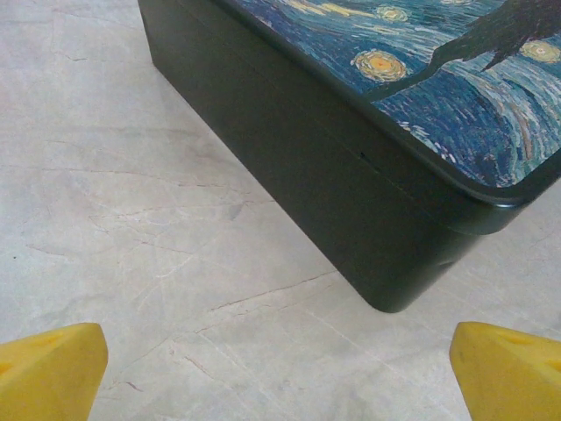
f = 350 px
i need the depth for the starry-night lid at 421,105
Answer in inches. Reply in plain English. The photo places the starry-night lid at 421,105 at a depth of 4.0 in.
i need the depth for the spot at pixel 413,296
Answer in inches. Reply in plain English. The photo places the spot at pixel 413,296 at a depth of 5.4 in.
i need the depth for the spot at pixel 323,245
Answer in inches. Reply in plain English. The photo places the spot at pixel 323,245 at a depth of 6.4 in.
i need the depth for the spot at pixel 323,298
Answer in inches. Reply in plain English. The photo places the spot at pixel 323,298 at a depth of 6.1 in.
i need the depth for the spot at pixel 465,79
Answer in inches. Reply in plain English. The photo places the spot at pixel 465,79 at a depth of 4.3 in.
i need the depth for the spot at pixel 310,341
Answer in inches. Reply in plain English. The photo places the spot at pixel 310,341 at a depth of 5.6 in.
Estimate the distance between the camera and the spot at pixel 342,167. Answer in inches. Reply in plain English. From the viewpoint of this photo, the spot at pixel 342,167 is 4.8 in away.
